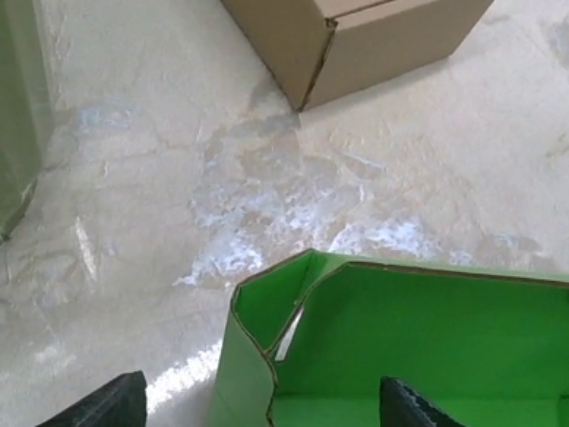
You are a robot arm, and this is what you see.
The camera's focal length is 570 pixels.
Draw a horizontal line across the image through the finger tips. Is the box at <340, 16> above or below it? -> above
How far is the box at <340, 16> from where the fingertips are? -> 14.0 cm
